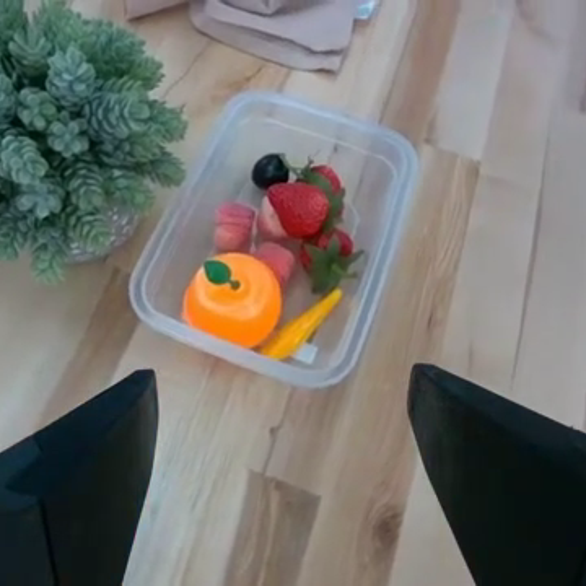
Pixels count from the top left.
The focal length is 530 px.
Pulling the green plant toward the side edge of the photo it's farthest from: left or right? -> right
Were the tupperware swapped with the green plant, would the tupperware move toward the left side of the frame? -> yes
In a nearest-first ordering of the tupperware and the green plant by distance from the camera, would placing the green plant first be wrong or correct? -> correct
